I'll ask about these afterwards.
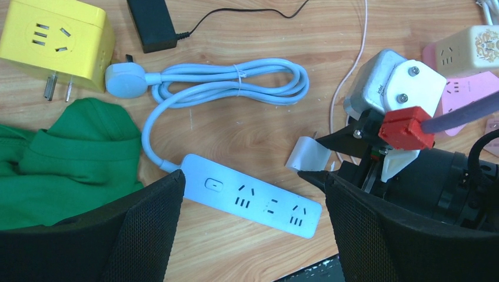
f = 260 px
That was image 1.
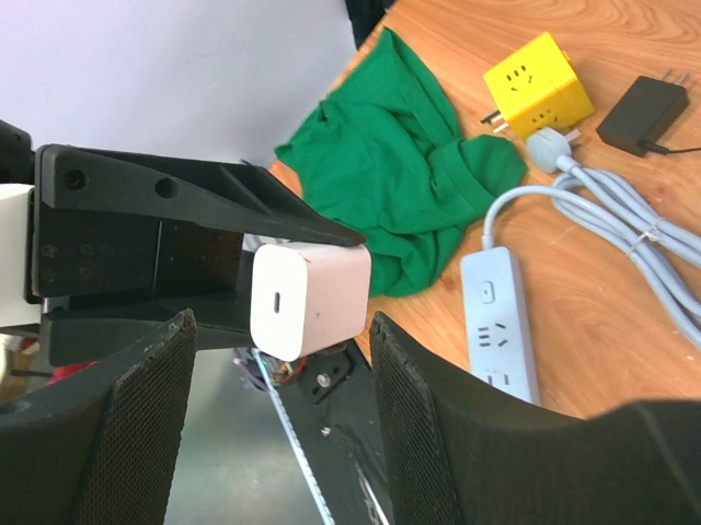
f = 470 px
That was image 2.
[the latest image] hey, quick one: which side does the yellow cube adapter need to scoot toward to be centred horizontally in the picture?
Left
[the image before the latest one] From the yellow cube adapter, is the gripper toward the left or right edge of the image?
Right
